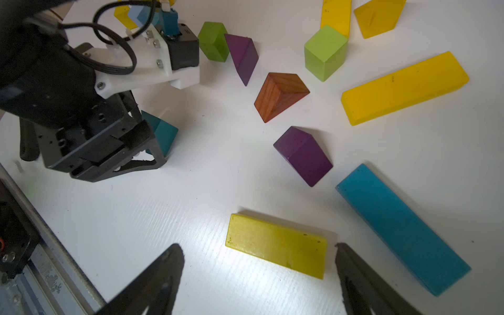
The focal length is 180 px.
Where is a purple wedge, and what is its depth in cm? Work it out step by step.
Location: (303, 155)
Edges: (284, 132), (324, 175)
Apparent size = sqrt((324 - 284)^2 + (175 - 132)^2) = 59 px
True size: about 5.5 cm
Depth = focal length * true size / apparent size = 180 * 5.5 / 59 = 16.8 cm
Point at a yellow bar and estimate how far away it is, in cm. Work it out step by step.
Location: (276, 247)
Edges: (228, 231), (325, 259)
Apparent size = sqrt((325 - 228)^2 + (259 - 231)^2) = 101 px
True size: about 8.8 cm
Depth = focal length * true size / apparent size = 180 * 8.8 / 101 = 15.7 cm
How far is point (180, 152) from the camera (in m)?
0.227
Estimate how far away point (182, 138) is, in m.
0.231
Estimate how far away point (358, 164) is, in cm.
16.5
